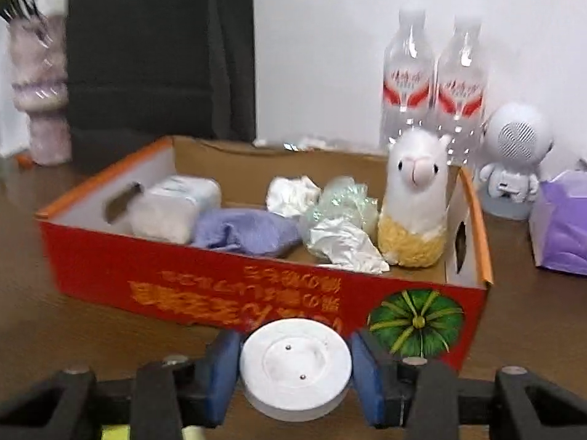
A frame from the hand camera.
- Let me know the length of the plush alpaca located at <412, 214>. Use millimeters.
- 114 mm
